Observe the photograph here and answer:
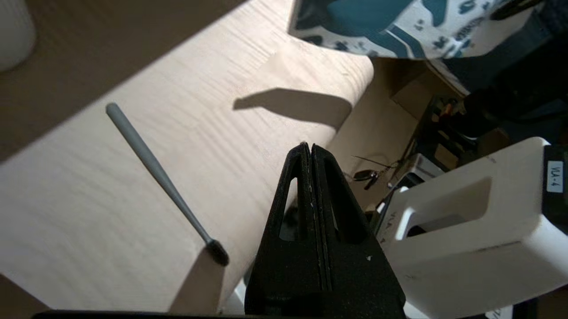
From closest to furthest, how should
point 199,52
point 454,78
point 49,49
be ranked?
point 49,49 < point 199,52 < point 454,78

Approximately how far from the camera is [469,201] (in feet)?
1.197

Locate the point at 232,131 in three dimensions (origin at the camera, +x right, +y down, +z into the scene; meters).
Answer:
(-0.053, -0.033, 0.304)

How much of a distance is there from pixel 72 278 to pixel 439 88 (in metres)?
1.591

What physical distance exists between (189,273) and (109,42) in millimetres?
237

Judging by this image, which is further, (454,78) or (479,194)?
(454,78)

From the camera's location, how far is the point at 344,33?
241 millimetres

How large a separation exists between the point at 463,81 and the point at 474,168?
1.224m

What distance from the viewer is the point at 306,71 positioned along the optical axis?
0.380 metres

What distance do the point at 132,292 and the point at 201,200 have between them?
0.295 ft

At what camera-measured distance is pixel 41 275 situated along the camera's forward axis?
8.12 inches

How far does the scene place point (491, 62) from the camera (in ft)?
3.979

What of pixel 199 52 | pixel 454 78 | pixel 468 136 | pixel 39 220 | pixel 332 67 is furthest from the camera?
pixel 454 78

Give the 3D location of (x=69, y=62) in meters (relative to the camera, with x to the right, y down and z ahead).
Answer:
(-0.195, -0.092, 0.262)

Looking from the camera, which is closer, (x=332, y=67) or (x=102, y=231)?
(x=102, y=231)

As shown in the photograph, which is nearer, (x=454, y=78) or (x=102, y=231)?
(x=102, y=231)

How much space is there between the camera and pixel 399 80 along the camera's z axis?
1.641 metres

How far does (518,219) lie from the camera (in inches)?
10.03

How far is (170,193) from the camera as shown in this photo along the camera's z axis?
257 millimetres

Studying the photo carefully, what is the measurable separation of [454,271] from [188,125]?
320 millimetres

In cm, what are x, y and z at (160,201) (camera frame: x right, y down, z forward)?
(-10.7, 3.3, 25.3)

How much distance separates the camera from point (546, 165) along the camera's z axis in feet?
0.884

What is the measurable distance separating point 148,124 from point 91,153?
54 millimetres
